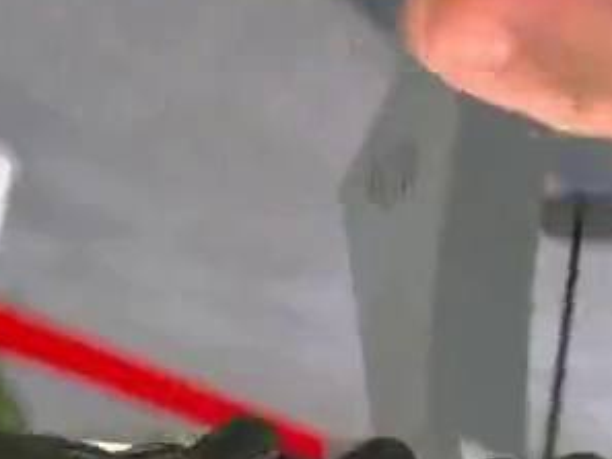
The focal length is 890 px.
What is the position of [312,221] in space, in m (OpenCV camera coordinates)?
(0.021, -0.023, 2.734)

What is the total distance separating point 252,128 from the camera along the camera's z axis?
2.274m

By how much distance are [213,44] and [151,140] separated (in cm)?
58.1

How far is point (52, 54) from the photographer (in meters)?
2.146

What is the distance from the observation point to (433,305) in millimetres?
1033

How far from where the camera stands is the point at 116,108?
2.326 meters

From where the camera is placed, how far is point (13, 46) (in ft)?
7.048

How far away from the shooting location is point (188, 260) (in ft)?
10.956

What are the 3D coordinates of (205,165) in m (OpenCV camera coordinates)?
(-0.282, -0.177, 2.544)

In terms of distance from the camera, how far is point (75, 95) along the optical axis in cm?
231.2

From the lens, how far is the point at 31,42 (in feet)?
6.941

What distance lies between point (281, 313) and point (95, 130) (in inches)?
58.11

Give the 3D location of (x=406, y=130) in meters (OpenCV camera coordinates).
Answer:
(0.136, -0.131, 1.194)

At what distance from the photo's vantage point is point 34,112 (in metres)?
2.446

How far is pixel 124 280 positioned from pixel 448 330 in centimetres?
285.2
